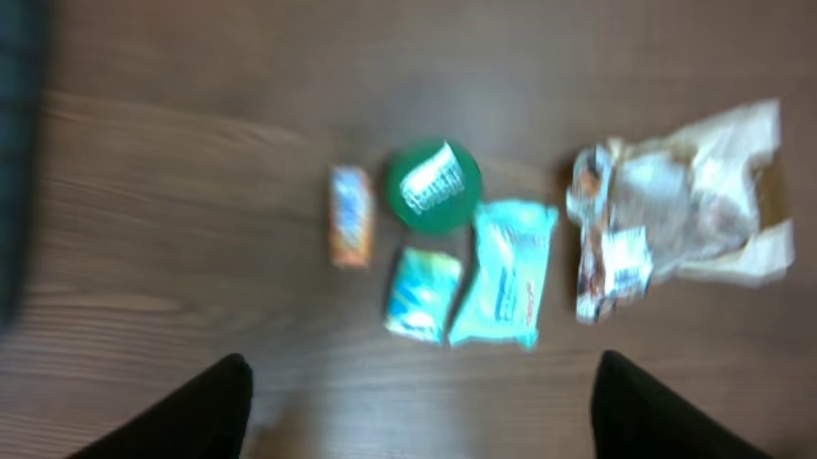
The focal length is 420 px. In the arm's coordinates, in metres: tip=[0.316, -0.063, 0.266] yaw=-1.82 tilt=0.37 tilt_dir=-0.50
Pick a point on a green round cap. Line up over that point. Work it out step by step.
Green round cap: pixel (435, 177)
Going straight down, the gripper lands at: (379, 239)
Gap right in the picture: about 0.035 m
Gap up in the picture: about 0.051 m
Picture right, in the arm's axes = (cos(yaw), sin(yaw)) = (cos(-1.82), sin(-1.82)) = (-0.247, -0.969)
Picture up, in the arm's axes = (-sin(yaw), cos(yaw)) = (0.969, -0.247)
Move = gap right * picture right + gap up * picture up = 0.035 * (-0.247, -0.969) + 0.051 * (0.969, -0.247) = (0.041, -0.047) m
Goal = tip + move = (0.316, -0.063) + (0.041, -0.047) = (0.357, -0.110) m
Length of the move = sqrt(0.041^2 + (-0.047)^2) = 0.062 m
Lined up before the move (within 0.02 m)? 0.062 >= 0.02, so no
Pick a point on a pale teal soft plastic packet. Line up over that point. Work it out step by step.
Pale teal soft plastic packet: pixel (515, 223)
Going straight down, the gripper lands at: (379, 239)
Gap right in the picture: about 0.115 m
Gap up in the picture: about 0.015 m
Picture right, in the arm's axes = (cos(yaw), sin(yaw)) = (cos(-1.82), sin(-1.82)) = (-0.247, -0.969)
Picture up, in the arm's axes = (-sin(yaw), cos(yaw)) = (0.969, -0.247)
Move = gap right * picture right + gap up * picture up = 0.115 * (-0.247, -0.969) + 0.015 * (0.969, -0.247) = (-0.014, -0.115) m
Goal = tip + move = (0.316, -0.063) + (-0.014, -0.115) = (0.302, -0.178) m
Length of the move = sqrt((-0.014)^2 + (-0.115)^2) = 0.116 m
Lined up before the move (within 0.02 m)? 0.116 >= 0.02, so no
